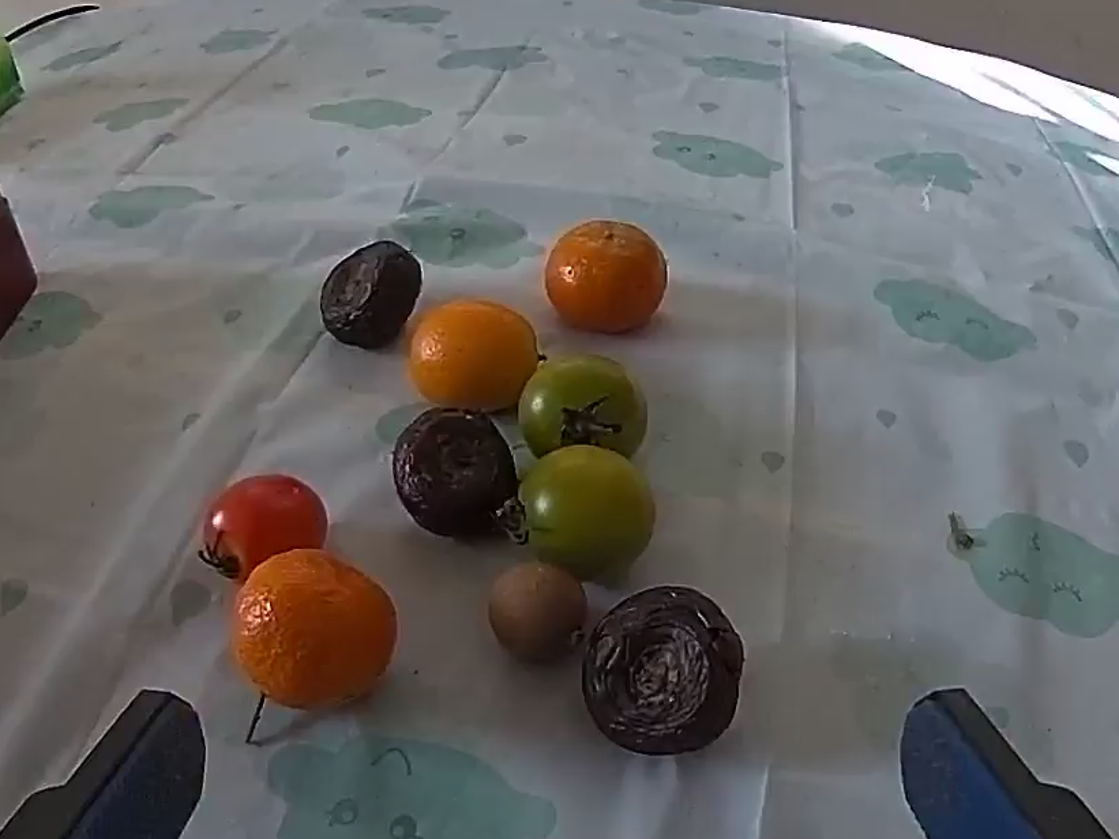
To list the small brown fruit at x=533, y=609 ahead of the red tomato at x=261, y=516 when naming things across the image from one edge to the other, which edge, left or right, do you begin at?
right
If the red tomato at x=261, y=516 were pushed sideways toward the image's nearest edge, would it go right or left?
left
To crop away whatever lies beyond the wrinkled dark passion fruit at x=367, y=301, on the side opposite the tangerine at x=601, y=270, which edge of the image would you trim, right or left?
left
